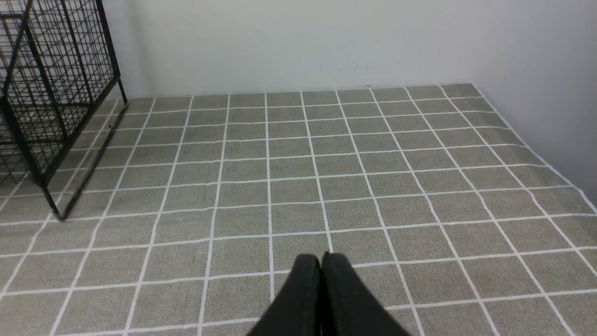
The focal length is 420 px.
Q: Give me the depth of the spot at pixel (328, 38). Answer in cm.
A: approximately 54.1 cm
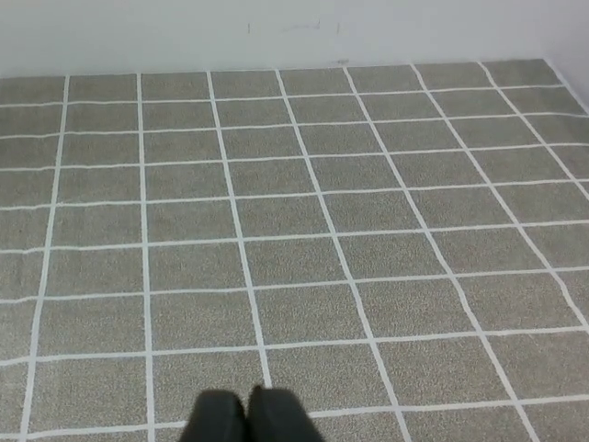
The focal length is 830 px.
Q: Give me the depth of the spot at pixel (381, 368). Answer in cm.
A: approximately 36.7 cm
